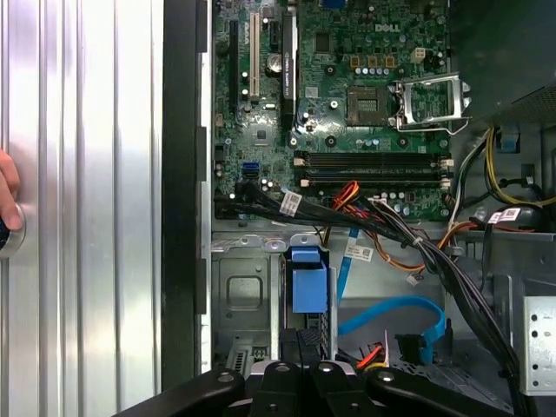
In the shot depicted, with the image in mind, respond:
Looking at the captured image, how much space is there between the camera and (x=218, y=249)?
210 mm

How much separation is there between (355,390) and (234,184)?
245 millimetres

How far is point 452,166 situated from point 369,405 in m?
0.332

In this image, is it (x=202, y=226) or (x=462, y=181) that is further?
(x=462, y=181)

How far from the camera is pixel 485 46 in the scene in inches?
12.25

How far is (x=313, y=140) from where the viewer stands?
35.4 centimetres

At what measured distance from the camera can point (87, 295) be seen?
1.192ft

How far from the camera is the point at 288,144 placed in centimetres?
35.2

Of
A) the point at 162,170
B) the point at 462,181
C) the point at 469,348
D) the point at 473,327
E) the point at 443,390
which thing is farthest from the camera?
the point at 462,181

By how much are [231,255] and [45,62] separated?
0.289 metres

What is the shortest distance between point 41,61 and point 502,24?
452mm

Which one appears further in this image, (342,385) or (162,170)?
(162,170)

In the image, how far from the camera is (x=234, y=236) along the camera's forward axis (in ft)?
1.172

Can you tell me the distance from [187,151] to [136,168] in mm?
201

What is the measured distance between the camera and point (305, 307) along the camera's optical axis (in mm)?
210

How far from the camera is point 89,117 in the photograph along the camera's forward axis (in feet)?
1.205

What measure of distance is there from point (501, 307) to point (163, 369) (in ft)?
1.069

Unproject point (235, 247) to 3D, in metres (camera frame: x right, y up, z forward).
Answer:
(-0.024, -0.021, 0.209)

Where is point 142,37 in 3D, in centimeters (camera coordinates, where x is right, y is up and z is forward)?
(-14.6, 19.0, 37.2)

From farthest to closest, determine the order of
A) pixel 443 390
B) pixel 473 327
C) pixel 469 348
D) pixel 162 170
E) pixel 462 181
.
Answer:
pixel 462 181 → pixel 469 348 → pixel 473 327 → pixel 162 170 → pixel 443 390

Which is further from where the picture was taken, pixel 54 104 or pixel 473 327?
pixel 54 104

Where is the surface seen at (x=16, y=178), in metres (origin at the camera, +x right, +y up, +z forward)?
(-0.268, 0.035, 0.353)

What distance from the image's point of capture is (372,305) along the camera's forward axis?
1.210ft
